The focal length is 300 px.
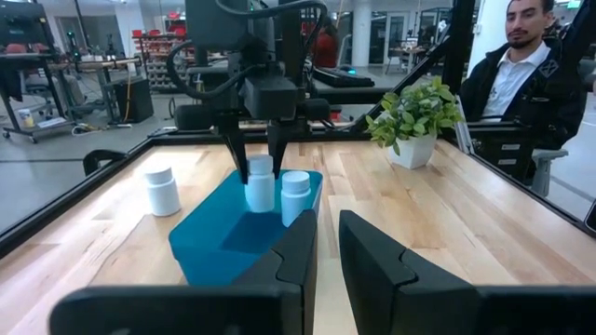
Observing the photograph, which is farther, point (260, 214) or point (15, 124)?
point (15, 124)

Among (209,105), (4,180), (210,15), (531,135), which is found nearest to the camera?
(210,15)

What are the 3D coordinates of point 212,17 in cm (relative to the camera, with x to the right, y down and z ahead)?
(-7.5, -13.2, 25.7)

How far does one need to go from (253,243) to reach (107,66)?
3981 mm

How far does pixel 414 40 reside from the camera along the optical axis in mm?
3817

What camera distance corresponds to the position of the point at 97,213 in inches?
18.79

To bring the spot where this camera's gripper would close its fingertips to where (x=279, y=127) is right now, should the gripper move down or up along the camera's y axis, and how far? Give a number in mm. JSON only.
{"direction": "up", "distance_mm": 72}

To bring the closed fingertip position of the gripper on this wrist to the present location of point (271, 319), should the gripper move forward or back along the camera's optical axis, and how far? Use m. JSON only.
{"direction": "back", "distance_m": 0.074}

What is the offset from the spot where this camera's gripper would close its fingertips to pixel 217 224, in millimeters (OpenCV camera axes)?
(-115, 49, 272)

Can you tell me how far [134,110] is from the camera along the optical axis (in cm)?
356.3

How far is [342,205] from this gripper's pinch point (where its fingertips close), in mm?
376

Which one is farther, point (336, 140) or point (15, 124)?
point (15, 124)

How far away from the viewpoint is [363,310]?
0.078 meters

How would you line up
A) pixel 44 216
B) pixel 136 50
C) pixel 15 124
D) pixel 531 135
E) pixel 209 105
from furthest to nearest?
pixel 136 50 > pixel 15 124 > pixel 531 135 > pixel 44 216 > pixel 209 105

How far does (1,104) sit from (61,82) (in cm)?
64.3

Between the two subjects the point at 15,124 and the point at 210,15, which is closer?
the point at 210,15

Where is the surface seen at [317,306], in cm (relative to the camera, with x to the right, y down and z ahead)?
(1.6, 13.7, 30.2)

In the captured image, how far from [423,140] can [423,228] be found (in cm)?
21.3

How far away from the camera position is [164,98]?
4.213m

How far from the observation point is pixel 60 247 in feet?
1.307

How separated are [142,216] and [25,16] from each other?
159.11 inches

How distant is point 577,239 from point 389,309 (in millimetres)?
480

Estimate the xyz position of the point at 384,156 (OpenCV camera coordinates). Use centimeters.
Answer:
(18.2, -3.1, 65.8)

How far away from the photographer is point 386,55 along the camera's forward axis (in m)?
3.880

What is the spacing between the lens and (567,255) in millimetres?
362

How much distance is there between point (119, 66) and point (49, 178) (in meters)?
1.784

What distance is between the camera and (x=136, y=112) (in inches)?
141.07
